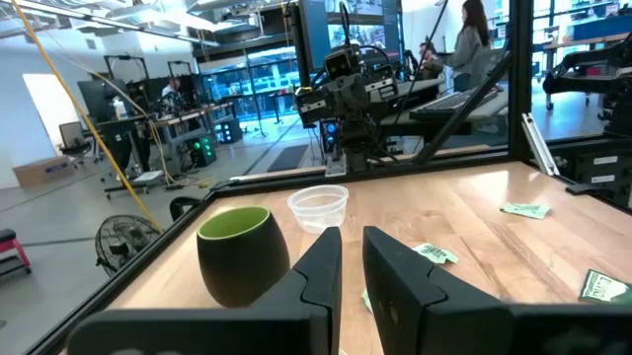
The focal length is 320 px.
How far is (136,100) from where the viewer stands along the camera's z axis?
14.916ft

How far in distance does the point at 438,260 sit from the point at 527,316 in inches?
15.79

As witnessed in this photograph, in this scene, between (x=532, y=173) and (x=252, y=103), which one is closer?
(x=532, y=173)

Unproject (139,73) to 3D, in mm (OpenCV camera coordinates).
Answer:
(-2909, -1748, 5155)

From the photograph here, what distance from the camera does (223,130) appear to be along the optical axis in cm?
615.7

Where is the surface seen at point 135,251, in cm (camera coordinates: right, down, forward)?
(-94.7, 36.9, 164.3)

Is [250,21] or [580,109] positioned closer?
[580,109]

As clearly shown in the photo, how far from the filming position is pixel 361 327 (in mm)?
322

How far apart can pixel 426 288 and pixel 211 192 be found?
785mm

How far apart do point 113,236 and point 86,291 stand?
32.36 inches

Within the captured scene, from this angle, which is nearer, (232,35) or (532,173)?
(532,173)

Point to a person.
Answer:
(472, 39)

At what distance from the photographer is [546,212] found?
1.564ft

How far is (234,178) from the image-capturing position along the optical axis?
880 millimetres

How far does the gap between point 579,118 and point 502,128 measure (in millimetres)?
3456

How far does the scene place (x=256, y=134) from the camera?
21.272 ft

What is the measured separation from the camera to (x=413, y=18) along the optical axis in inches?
178.20

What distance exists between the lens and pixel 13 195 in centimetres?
514.8
